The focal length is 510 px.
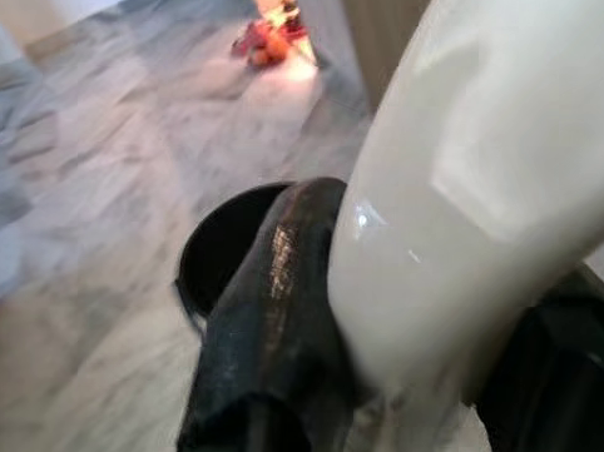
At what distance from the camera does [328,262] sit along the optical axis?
0.063 metres

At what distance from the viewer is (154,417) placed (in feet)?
3.073

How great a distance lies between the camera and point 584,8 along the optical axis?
57 millimetres

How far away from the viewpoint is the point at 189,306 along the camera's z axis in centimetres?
74.5

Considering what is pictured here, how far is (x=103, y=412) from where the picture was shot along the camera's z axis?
979 millimetres

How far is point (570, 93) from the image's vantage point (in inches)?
2.31

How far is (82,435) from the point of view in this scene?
0.966 meters

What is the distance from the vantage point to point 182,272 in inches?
30.85

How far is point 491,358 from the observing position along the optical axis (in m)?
0.065
